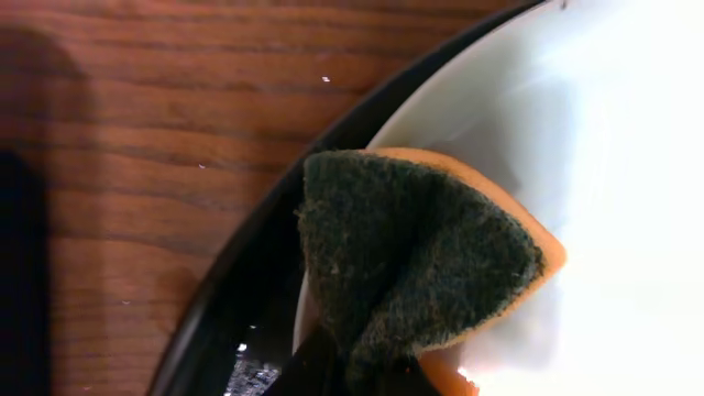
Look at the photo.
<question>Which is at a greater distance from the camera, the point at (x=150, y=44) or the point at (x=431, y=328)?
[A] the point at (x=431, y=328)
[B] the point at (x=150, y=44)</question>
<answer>[B] the point at (x=150, y=44)</answer>
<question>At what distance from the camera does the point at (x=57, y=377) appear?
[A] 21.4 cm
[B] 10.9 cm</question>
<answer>[B] 10.9 cm</answer>
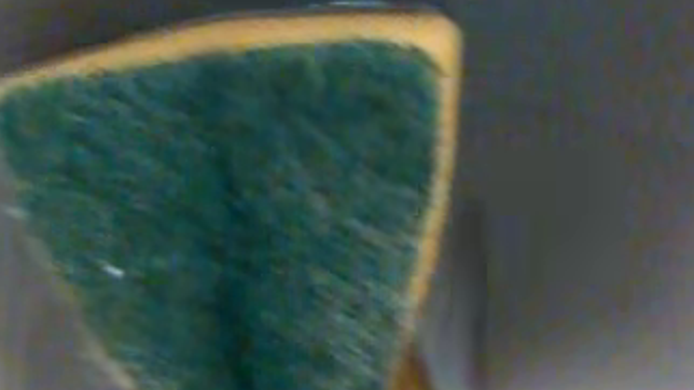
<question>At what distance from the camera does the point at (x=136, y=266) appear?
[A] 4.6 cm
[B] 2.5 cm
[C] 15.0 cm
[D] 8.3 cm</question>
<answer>[D] 8.3 cm</answer>
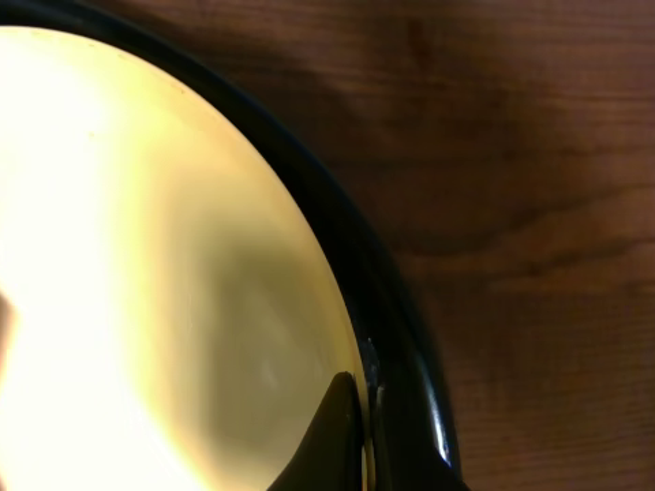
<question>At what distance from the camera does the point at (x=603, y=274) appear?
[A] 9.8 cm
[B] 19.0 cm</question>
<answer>[B] 19.0 cm</answer>
